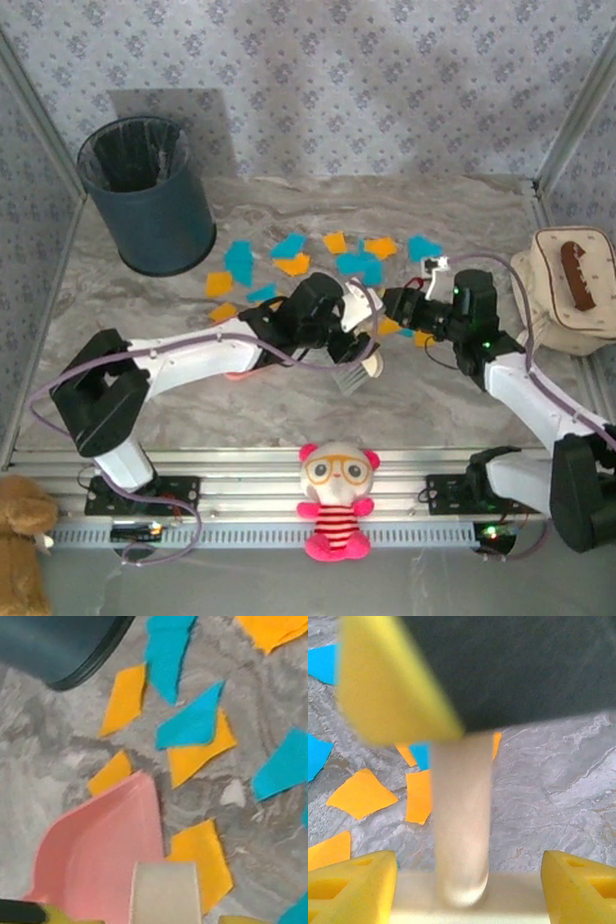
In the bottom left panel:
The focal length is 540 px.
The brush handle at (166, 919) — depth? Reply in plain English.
Roughly 10 cm.

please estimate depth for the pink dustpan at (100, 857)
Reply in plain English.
Somewhere near 43 cm.

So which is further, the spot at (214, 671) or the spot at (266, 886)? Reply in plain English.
That would be the spot at (214, 671).

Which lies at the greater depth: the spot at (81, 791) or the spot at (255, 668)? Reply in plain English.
The spot at (81, 791) is further.

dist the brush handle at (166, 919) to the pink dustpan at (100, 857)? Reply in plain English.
Looks like 33 cm.

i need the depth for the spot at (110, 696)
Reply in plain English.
51 cm from the camera.

